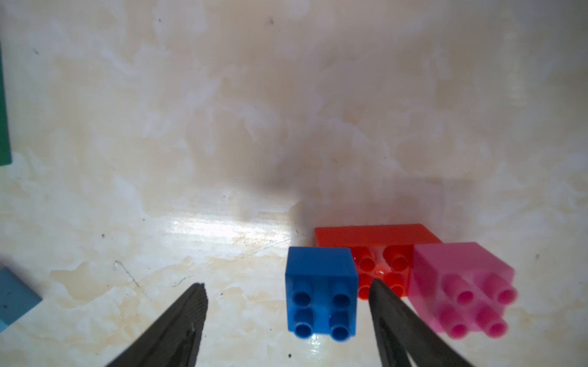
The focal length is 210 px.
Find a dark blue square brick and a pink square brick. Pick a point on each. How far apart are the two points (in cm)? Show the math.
Dark blue square brick: at (321, 273), depth: about 9.0 cm
Pink square brick: at (462, 291), depth: about 8.3 cm
Gap across the image: about 5.6 cm
Depth gap = 9.0 - 8.3 = 0.7 cm
Distance = sqrt(gap across the image^2 + depth gap^2) = sqrt(5.6^2 + 0.7^2) = 5.6 cm
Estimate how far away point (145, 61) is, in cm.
10.6
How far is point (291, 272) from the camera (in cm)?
9.1
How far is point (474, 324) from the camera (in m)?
0.09
